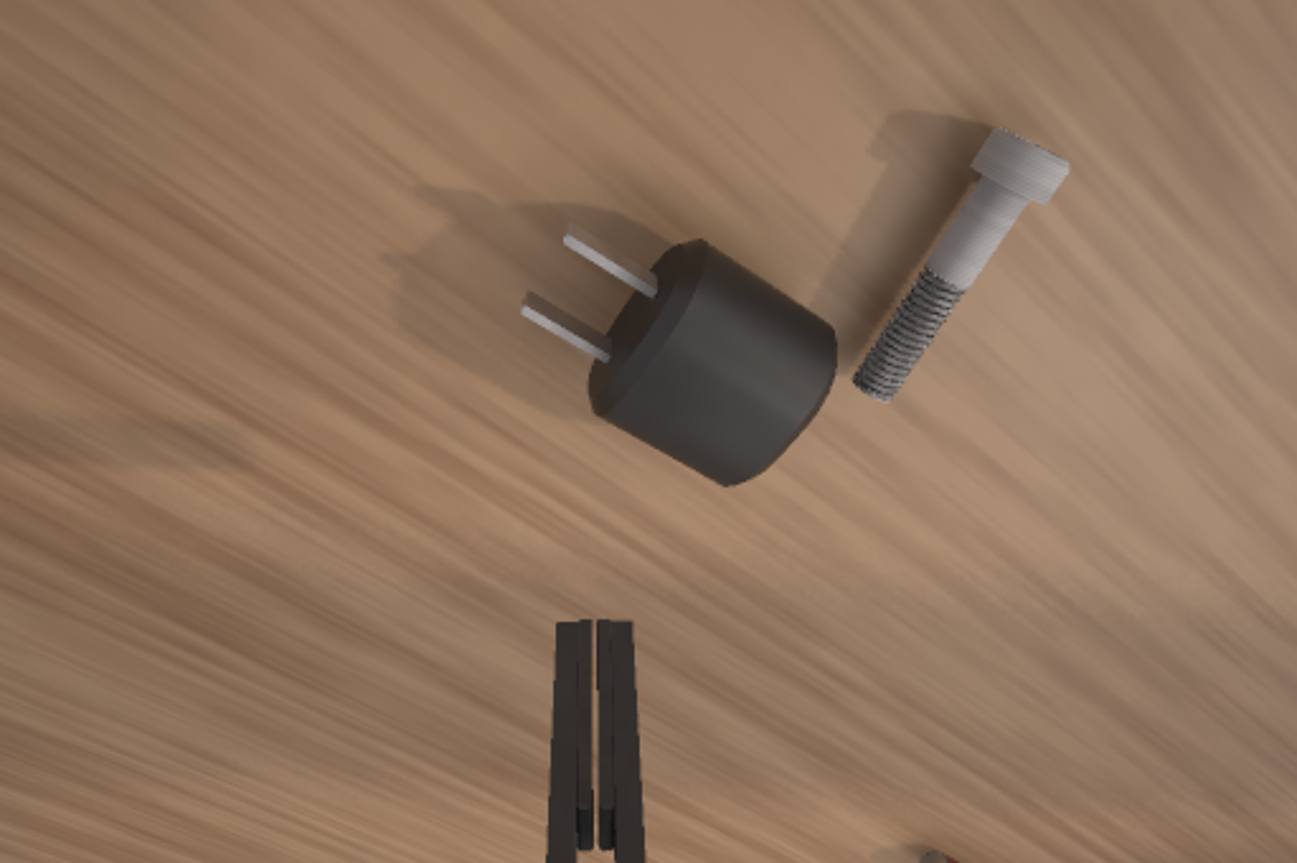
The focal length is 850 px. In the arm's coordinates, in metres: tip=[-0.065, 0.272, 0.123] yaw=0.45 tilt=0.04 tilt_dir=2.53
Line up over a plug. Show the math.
Plug: at (701, 359)
Where the gripper would land: (598, 473)
Gap right in the picture: about 0.016 m
Gap up in the picture: about 0.037 m
Picture right, in the arm's axes = (cos(yaw), sin(yaw)) = (cos(0.45), sin(0.45)) = (0.900, 0.435)
Picture up, in the arm's axes = (-sin(yaw), cos(yaw)) = (-0.435, 0.900)
Move = gap right * picture right + gap up * picture up = 0.016 * (0.900, 0.435) + 0.037 * (-0.435, 0.900) = (-0.002, 0.040) m
New position = tip + move = (-0.065, 0.272) + (-0.002, 0.040) = (-0.067, 0.312) m
Distance to move = sqrt((-0.002)^2 + 0.040^2) = 0.040 m
Lined up already (within 0.02 m)? 0.040 >= 0.02, so no
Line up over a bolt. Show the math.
Bolt: at (960, 255)
Where the gripper would land: (598, 473)
Gap right in the picture: about 0.055 m
Gap up in the picture: about 0.047 m
Picture right, in the arm's axes = (cos(yaw), sin(yaw)) = (cos(0.45), sin(0.45)) = (0.900, 0.435)
Picture up, in the arm's axes = (-sin(yaw), cos(yaw)) = (-0.435, 0.900)
Move = gap right * picture right + gap up * picture up = 0.055 * (0.900, 0.435) + 0.047 * (-0.435, 0.900) = (0.029, 0.066) m
New position = tip + move = (-0.065, 0.272) + (0.029, 0.066) = (-0.036, 0.338) m
Distance to move = sqrt(0.029^2 + 0.066^2) = 0.072 m
Lined up already (within 0.02 m)? 0.072 >= 0.02, so no
